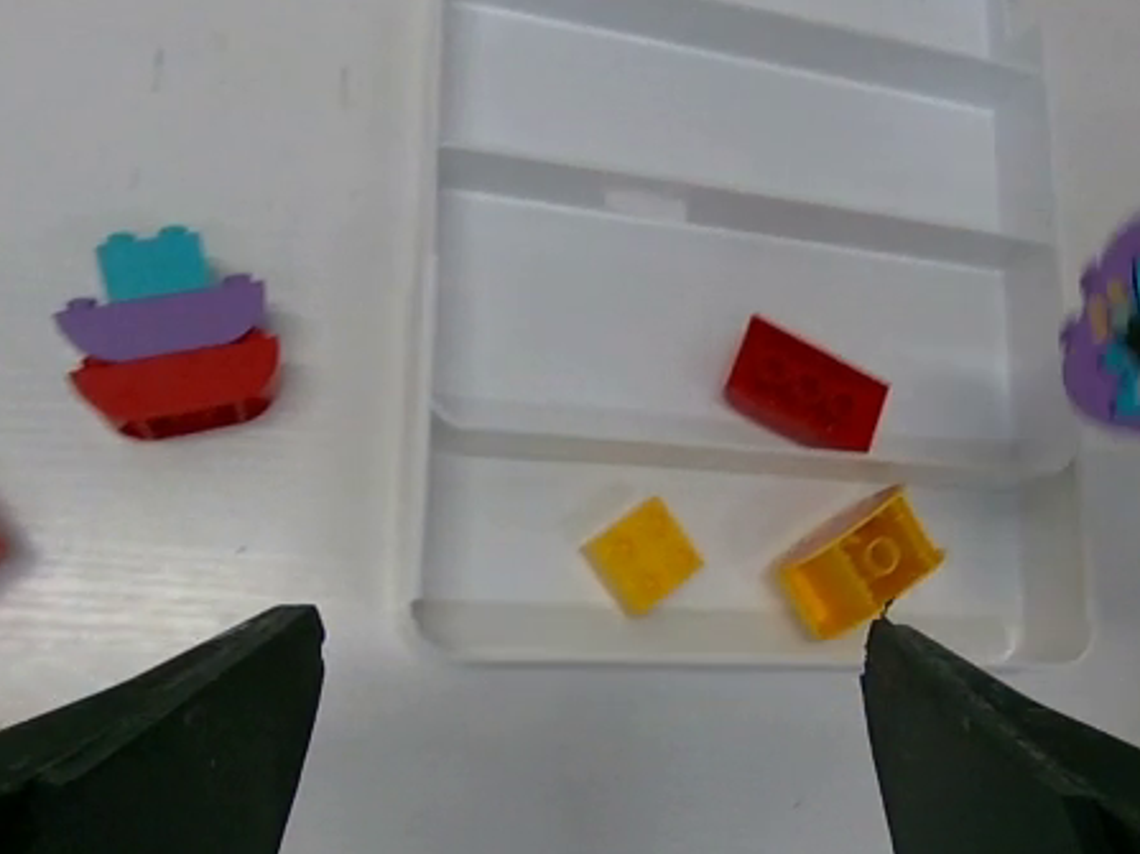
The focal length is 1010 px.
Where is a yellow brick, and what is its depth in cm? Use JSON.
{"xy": [641, 557], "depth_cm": 36.3}
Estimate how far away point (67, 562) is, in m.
0.323
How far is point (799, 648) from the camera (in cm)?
39.6
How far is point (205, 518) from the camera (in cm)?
33.8
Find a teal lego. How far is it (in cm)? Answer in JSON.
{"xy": [164, 263], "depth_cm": 31.5}
